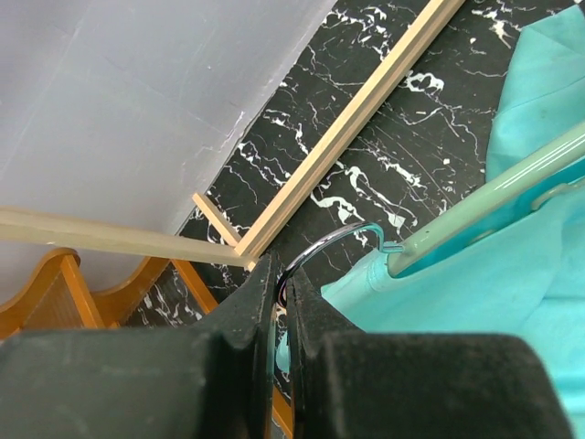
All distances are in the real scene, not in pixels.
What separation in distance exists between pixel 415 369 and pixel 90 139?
46.3 centimetres

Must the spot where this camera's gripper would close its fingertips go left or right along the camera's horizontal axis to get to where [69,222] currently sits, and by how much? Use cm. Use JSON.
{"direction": "left", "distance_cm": 16.0}

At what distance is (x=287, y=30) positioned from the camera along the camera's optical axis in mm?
483

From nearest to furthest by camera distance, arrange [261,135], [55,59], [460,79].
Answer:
[55,59]
[460,79]
[261,135]

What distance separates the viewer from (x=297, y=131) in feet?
1.568

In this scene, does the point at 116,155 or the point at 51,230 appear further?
the point at 116,155

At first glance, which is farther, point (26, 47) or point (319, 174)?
point (319, 174)

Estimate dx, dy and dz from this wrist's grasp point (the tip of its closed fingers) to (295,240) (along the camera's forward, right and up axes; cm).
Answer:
(30.0, 1.4, -0.5)

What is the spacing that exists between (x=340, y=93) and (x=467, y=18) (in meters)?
0.158

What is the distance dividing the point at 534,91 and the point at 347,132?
183 millimetres

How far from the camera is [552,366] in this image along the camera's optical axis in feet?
0.976

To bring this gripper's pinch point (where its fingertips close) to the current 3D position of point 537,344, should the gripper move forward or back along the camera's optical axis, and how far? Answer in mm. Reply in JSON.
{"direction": "forward", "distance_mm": 148}

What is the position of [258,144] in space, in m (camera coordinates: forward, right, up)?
(0.508, -0.039, 0.110)

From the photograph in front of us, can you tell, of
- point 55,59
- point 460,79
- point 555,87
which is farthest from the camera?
point 460,79

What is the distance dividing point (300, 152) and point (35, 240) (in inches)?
12.36

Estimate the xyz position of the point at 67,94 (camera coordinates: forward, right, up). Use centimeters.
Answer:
(37.0, -22.8, 13.3)

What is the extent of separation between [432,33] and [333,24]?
5.67 inches

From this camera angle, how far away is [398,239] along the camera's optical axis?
38.7 centimetres

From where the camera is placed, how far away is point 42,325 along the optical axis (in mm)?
433

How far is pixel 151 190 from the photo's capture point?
50.7 centimetres

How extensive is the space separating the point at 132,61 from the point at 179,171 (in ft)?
0.536

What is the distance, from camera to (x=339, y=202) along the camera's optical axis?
0.429 meters

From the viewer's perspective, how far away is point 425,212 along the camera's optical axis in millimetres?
377

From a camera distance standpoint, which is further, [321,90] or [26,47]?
[321,90]

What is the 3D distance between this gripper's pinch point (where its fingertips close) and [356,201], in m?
0.285

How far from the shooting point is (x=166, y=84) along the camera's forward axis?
43.0 cm

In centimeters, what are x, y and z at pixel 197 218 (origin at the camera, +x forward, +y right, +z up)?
(54.4, -13.3, 0.6)
